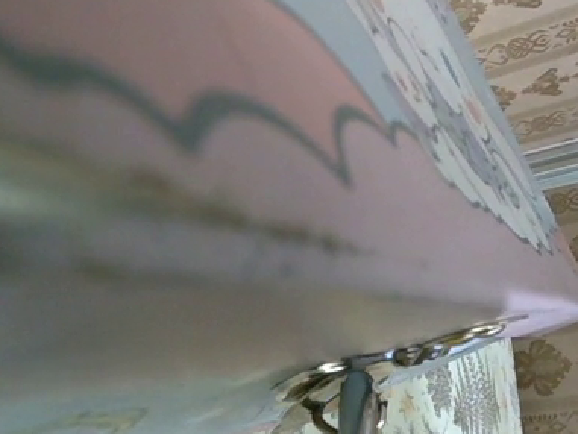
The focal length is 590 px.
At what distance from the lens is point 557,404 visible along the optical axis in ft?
2.096

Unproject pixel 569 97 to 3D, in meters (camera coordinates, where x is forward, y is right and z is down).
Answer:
(0.656, 0.321, -0.137)

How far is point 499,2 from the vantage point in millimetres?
545

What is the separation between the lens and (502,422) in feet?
1.710

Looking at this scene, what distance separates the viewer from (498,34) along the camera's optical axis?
1.898 ft

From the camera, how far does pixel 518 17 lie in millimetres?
558

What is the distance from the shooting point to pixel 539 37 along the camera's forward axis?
578 millimetres

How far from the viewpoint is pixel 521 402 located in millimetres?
661

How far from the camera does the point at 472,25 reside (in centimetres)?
57.1

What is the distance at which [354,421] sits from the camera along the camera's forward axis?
74 millimetres
